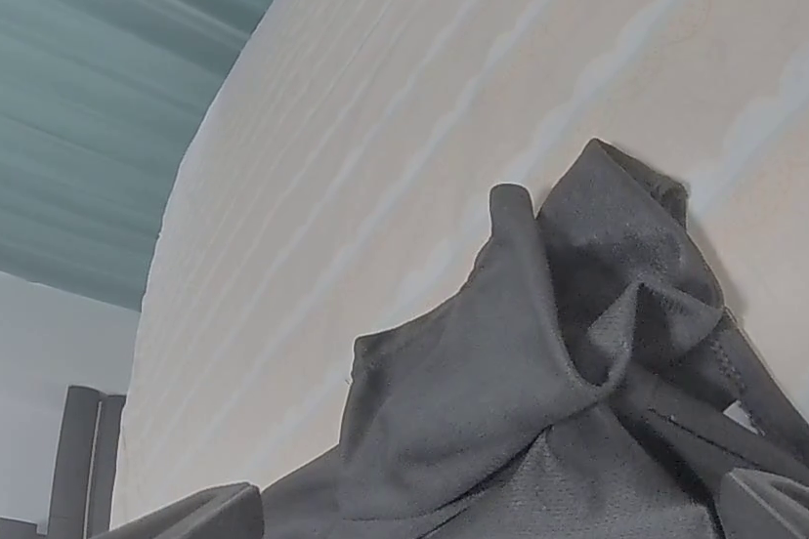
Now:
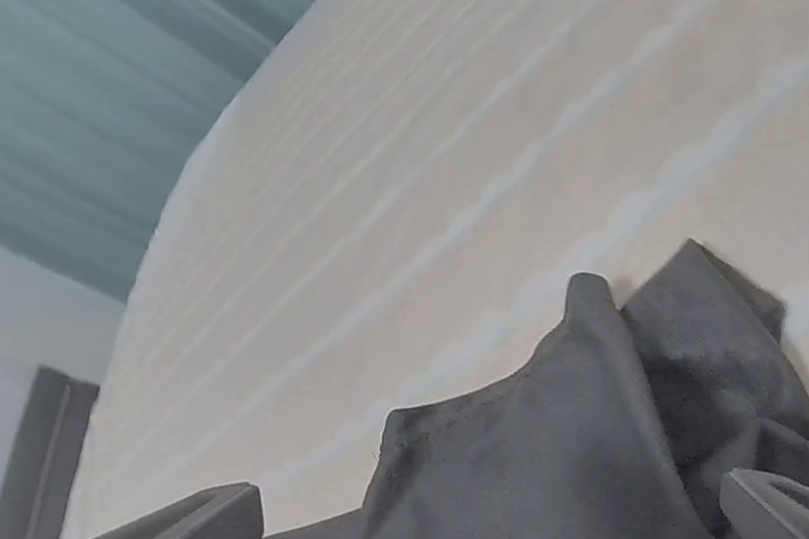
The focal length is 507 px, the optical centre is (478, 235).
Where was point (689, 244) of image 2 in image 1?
[592, 143]
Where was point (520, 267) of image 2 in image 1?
[463, 194]
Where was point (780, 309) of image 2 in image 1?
[681, 190]
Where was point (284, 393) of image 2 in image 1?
[281, 352]
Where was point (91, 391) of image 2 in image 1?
[119, 400]
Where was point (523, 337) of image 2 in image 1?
[466, 256]
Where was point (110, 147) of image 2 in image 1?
[107, 161]
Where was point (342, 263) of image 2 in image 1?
[320, 224]
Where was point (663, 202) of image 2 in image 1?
[579, 113]
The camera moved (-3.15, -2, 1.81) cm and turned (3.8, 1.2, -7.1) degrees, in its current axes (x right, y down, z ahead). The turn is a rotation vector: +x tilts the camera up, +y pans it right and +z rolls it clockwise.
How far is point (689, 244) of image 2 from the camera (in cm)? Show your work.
Match in image 1: (592, 143)
Lens distortion: too large to triangulate
Depth ≈ 17.1 cm
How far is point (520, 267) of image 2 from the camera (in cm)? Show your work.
Match in image 1: (463, 194)
Lens distortion: small
Corrected for the turn = (463, 194) rotated by (-3.8, -1.2, 7.1) degrees = (456, 225)
Disparity in x = 456 − 520 = -64 px
Pixels from centre = 456 − 478 = -22 px
Depth = (focal length × move right − pixels from centre × move ahead) ÷ disparity = (507 × (-3.15) − (-22) × 1.81) ÷ (-64) = (-1597.05 − (-39.82)) ÷ (-64) = -1557.23 ÷ (-64) = 24.3 cm
